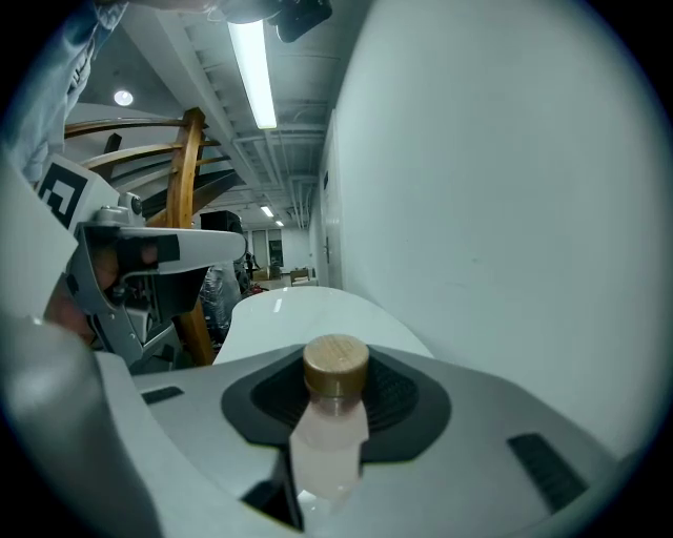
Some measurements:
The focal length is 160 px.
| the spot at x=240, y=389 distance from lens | 5 centimeters. |
